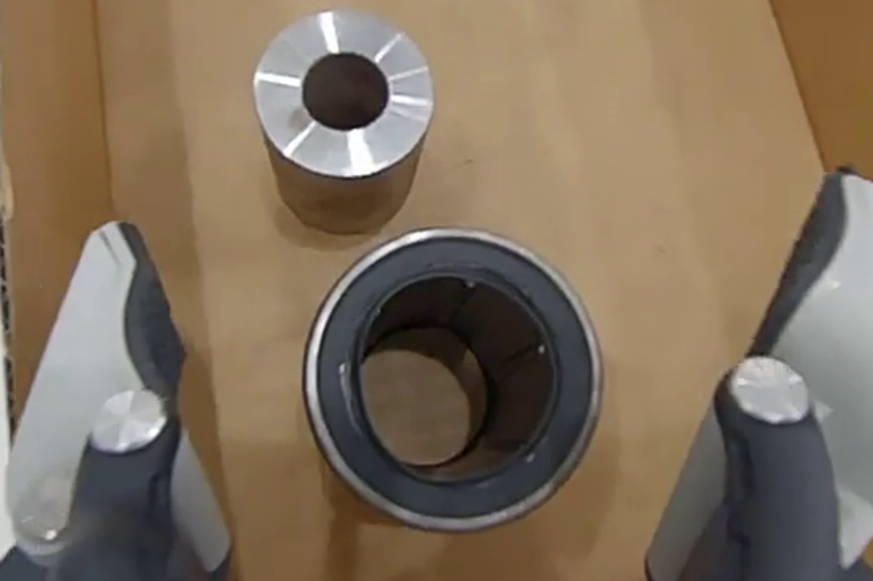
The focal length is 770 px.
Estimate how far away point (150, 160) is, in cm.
20.0
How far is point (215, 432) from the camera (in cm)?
18.6
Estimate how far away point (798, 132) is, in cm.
22.7
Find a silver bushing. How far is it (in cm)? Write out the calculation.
Location: (345, 144)
Edges: (267, 145), (434, 92)
Size in pixels = sqrt((434 - 267)**2 + (145 - 92)**2) = 175 px
Real size ~ 3.6 cm
Distance = focal length * real size / size in pixels = 770 * 3.6 / 175 = 15.8 cm
